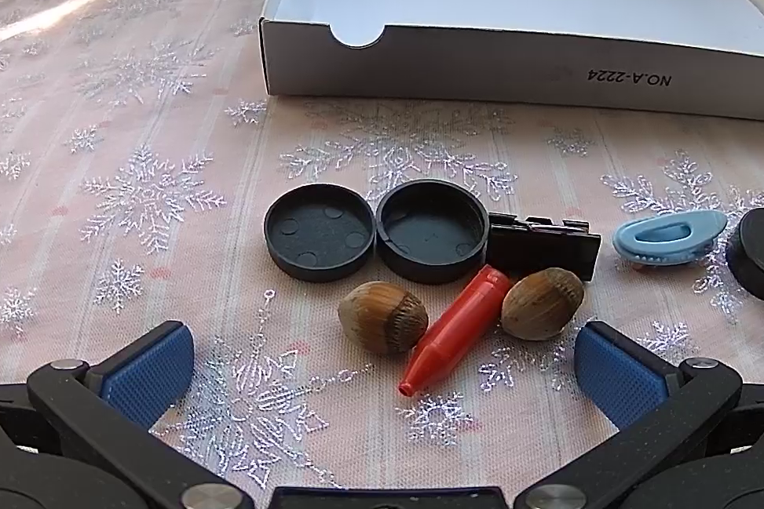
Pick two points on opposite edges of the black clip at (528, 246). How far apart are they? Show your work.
Real span ≈ 3.2 cm
Edge pixels: (487, 243), (598, 253)
Span in the image = sqrt((598 - 487)^2 + (253 - 243)^2) = 111 px
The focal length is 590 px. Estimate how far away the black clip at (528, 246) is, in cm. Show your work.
Depth = focal length * real span / span in the image = 590 * 3.2 / 111 = 17.0 cm
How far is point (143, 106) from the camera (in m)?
0.23
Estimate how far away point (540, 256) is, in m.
0.16
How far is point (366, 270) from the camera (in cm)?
17.3
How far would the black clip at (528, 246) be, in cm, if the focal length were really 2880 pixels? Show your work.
Depth = focal length * real span / span in the image = 2880 * 3.2 / 111 = 83.0 cm
